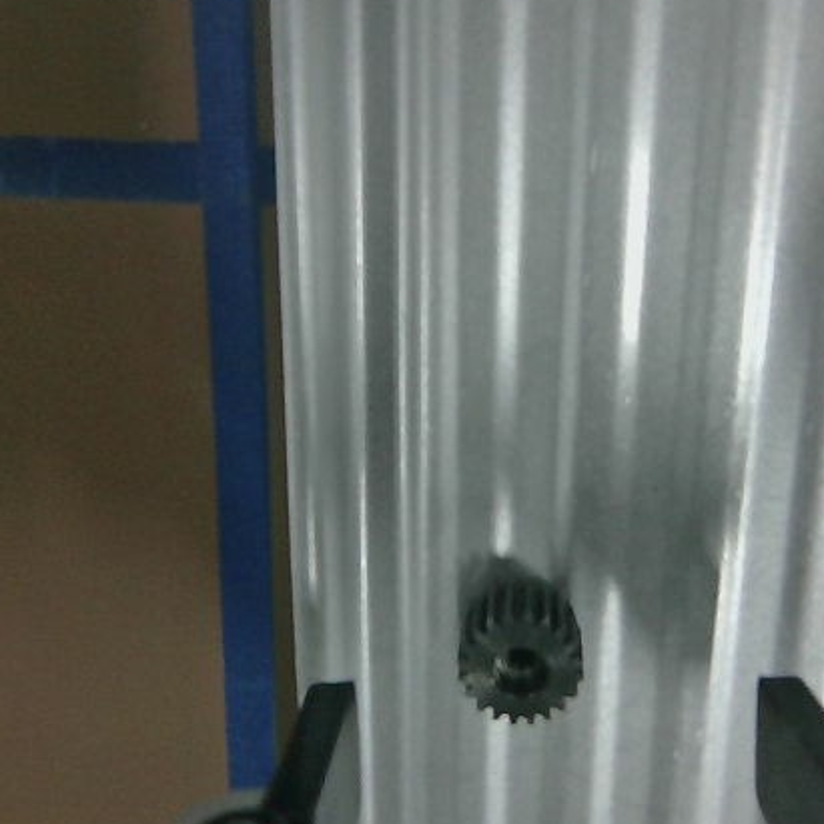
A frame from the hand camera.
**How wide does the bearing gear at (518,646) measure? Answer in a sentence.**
The bearing gear at (518,646) is roughly 2.0 cm across.

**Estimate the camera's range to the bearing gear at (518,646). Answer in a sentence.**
The picture puts the bearing gear at (518,646) at a depth of 16.2 cm.

